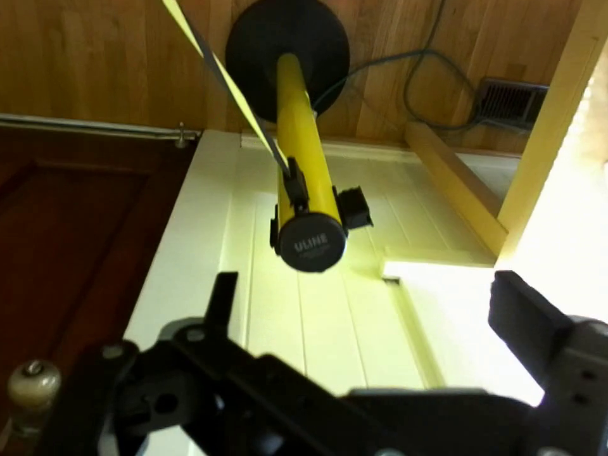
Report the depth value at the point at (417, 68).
about 1385 millimetres
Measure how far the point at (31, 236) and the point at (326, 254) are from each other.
about 683 millimetres
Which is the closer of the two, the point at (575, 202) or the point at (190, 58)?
the point at (575, 202)
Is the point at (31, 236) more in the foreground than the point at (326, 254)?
no
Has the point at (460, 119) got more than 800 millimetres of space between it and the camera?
yes
